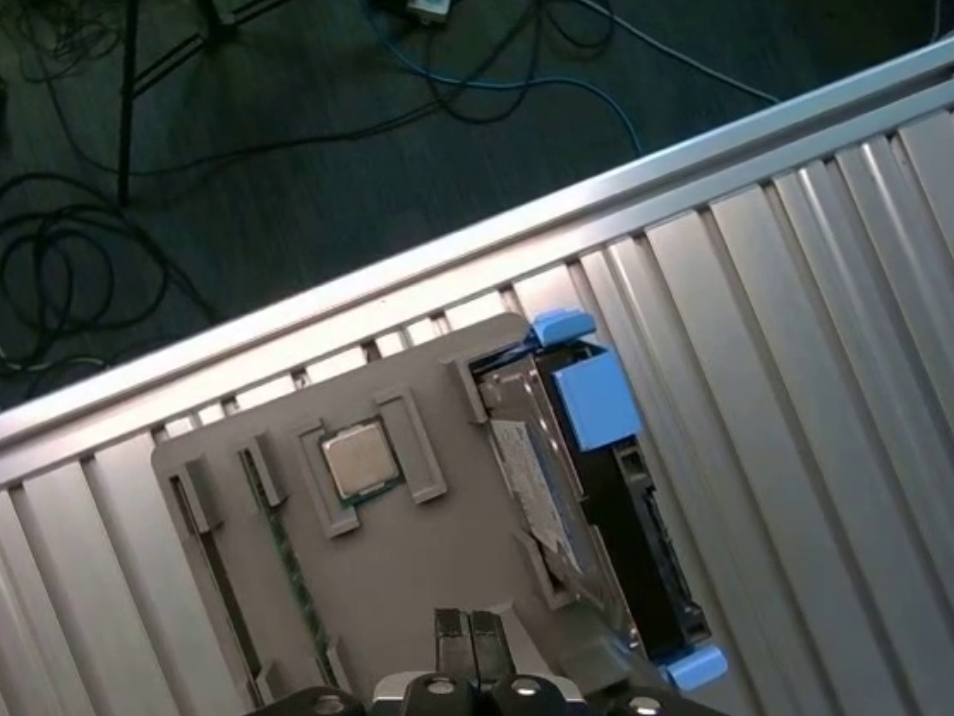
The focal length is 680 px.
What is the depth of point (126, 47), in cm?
101.6
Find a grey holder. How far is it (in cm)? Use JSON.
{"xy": [436, 550], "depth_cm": 35.0}
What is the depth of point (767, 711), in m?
0.360
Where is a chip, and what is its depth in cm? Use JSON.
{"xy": [357, 461], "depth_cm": 34.2}
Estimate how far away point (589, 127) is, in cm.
124.4
